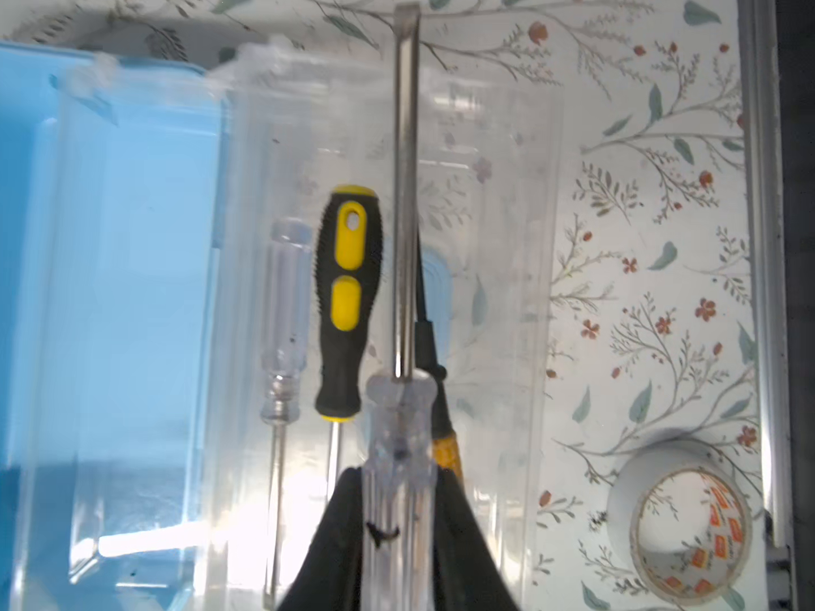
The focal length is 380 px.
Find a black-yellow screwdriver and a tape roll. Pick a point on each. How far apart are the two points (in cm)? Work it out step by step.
Black-yellow screwdriver: at (349, 240), depth ≈ 13.7 cm
Tape roll: at (677, 506), depth ≈ 28.5 cm
Offset in the image plane ≈ 28.7 cm
Depth offset = 28.5 − 13.7 = 14.8 cm
Straight-line distance = √(offset in the image plane² + depth offset²) = √(28.7² + 14.8²) = 32.3 cm
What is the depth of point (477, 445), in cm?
27.4
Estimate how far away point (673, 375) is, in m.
0.287
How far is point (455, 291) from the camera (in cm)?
27.5
